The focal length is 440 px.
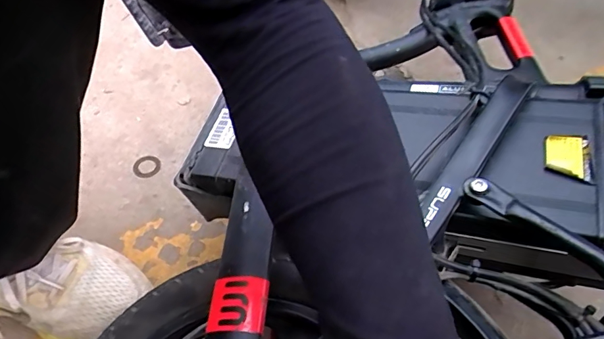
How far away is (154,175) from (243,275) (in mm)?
324

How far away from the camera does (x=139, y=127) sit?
25.49 inches

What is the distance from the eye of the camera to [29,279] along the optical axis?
41.1 cm

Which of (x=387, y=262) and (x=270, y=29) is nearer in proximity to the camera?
(x=387, y=262)

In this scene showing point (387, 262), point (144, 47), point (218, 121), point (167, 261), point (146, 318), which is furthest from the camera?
point (144, 47)

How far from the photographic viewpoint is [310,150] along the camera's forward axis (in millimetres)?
195

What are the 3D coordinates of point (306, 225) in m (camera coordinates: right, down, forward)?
(0.002, 0.025, 0.196)

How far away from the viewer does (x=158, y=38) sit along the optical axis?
1.478ft

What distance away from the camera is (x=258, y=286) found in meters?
0.310

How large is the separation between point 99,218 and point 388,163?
469 mm

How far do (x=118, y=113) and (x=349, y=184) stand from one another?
1.867ft

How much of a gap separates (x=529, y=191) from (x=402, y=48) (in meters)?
0.258

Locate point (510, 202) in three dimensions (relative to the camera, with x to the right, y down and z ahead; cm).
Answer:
(14.7, 2.3, 30.6)

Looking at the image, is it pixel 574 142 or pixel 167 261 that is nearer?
pixel 574 142

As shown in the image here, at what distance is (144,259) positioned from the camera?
1.681 feet

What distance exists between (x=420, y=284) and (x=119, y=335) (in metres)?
0.297

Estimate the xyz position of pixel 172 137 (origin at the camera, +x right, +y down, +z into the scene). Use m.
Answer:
(-0.189, -0.046, 0.633)

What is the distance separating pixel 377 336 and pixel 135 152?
530mm

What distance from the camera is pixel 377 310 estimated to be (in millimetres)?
167

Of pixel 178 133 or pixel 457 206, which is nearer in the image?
pixel 457 206

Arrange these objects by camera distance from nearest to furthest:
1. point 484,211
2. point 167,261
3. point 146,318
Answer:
1. point 484,211
2. point 146,318
3. point 167,261

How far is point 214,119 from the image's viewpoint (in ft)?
1.524

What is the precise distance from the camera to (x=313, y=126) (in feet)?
0.641
